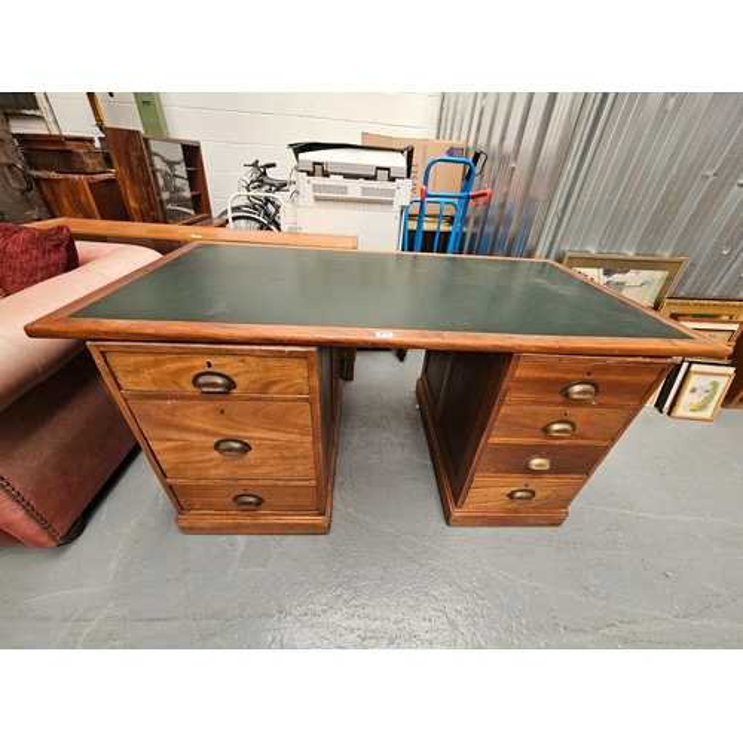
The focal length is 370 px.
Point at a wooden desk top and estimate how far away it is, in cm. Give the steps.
Pixel: (366, 303)
Edge pixels: (27, 327), (722, 351)
Size in the image = √((722 − 27)² + (351 − 327)²) = 695 px
True size ≈ 160.8 cm
Distance from the camera = focal length × true size ÷ size in the image = 370 × 160.8 ÷ 695 = 85.6 cm
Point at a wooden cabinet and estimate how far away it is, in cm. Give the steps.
Pixel: (525, 430)
Edge pixels: (436, 462), (670, 367)
Size in the image = √((670 − 436)² + (462 − 367)²) = 253 px
True size ≈ 65.1 cm
Distance from the camera = focal length × true size ÷ size in the image = 370 × 65.1 ÷ 253 = 95.2 cm
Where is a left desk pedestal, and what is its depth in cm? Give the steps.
Pixel: (232, 431)
Edge pixels: (89, 345), (330, 485)
Size in the image = √((330 − 89)² + (485 − 345)²) = 279 px
True size ≈ 65.3 cm
Distance from the camera = focal length × true size ÷ size in the image = 370 × 65.3 ÷ 279 = 86.6 cm
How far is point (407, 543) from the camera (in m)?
1.060
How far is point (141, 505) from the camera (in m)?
1.111
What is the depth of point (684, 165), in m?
1.299
